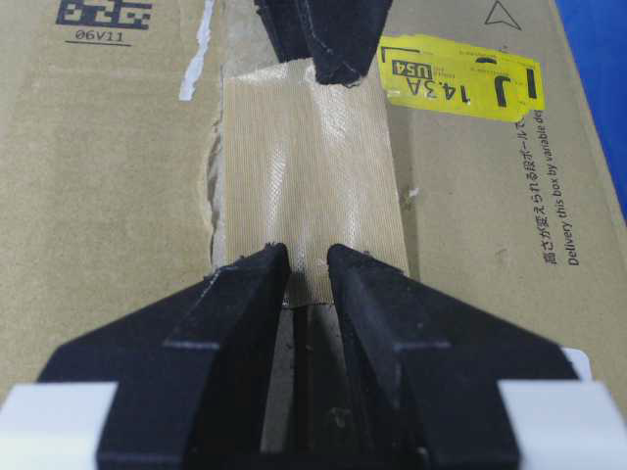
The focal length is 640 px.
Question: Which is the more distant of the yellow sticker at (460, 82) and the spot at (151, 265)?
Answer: The yellow sticker at (460, 82)

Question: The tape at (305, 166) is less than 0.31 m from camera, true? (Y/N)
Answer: Y

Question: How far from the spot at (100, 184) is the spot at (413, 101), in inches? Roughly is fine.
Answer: Approximately 4 in

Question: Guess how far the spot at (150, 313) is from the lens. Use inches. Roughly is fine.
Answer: Approximately 4 in

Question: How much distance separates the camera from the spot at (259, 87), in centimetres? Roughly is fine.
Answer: Approximately 20 cm

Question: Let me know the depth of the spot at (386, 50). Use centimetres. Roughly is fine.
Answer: Approximately 22 cm

